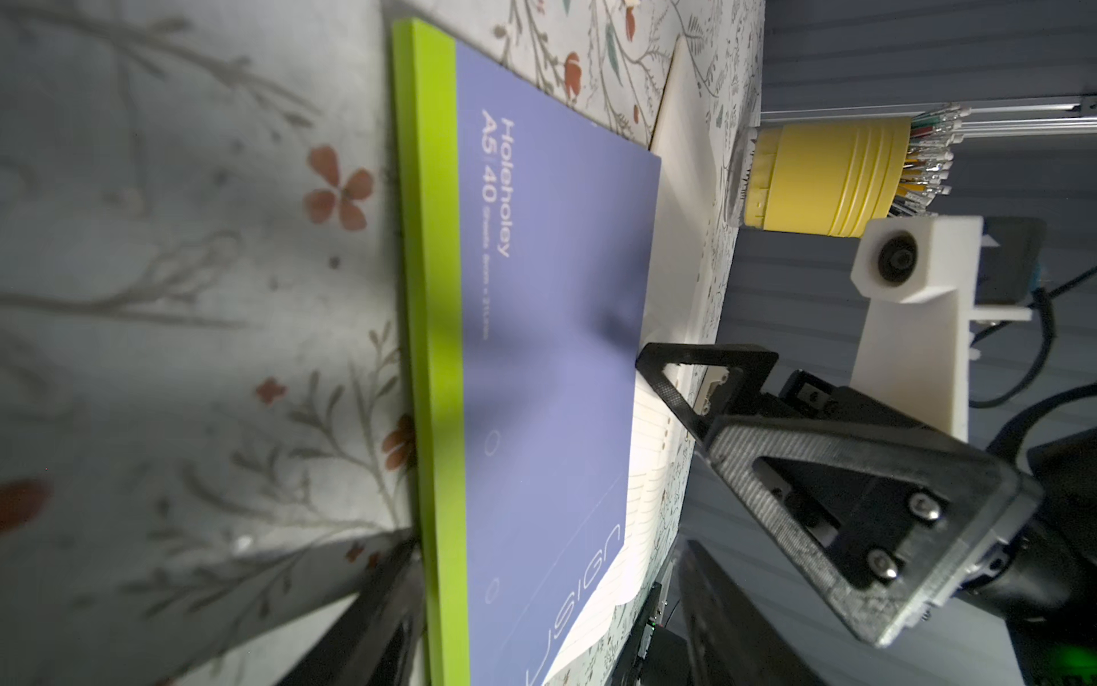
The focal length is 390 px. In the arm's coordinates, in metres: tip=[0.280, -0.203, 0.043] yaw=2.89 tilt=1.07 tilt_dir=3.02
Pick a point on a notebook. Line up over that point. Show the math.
Notebook: pixel (527, 194)
Where the gripper would land: (473, 523)
Offset right in the image ≈ 0.029 m
Offset up in the image ≈ 0.080 m
Image right, in the arm's axes = (cos(yaw), sin(yaw)) = (cos(2.89), sin(2.89)) = (-0.969, 0.249)
Image up, in the arm's axes = (-sin(yaw), cos(yaw)) = (-0.249, -0.969)
Move = offset right × image right + offset up × image up = 0.029 × (-0.969, 0.249) + 0.080 × (-0.249, -0.969) = (-0.048, -0.070) m
Goal = tip + move = (0.280, -0.203) + (-0.048, -0.070) = (0.232, -0.273) m
Length of the move = √((-0.048)² + (-0.070)²) = 0.085 m
Lined up to begin with (within 0.02 m)? 0.085 ≥ 0.02, so no
